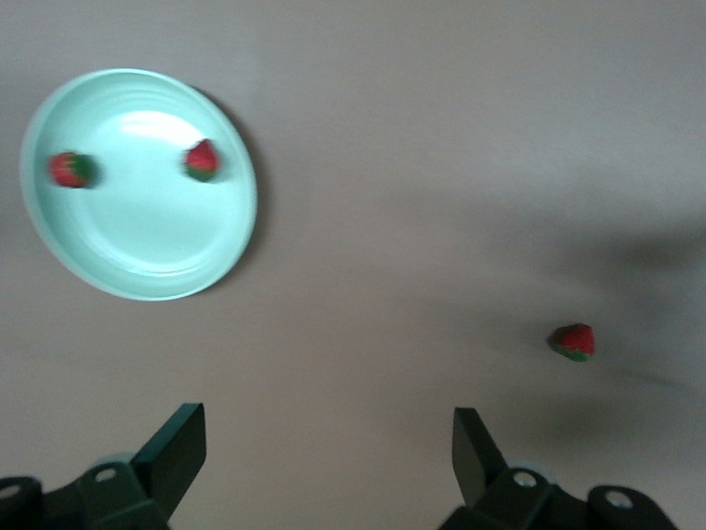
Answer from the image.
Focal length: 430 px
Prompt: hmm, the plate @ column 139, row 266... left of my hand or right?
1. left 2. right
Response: 1

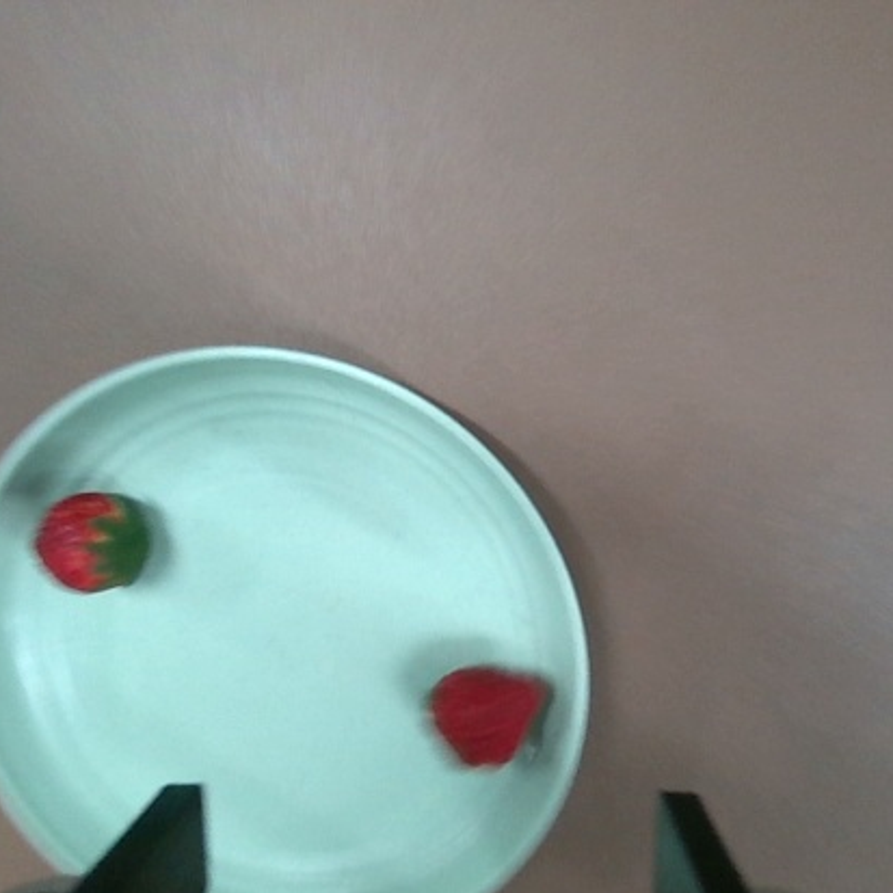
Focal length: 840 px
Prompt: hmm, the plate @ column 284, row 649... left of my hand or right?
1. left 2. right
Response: 1

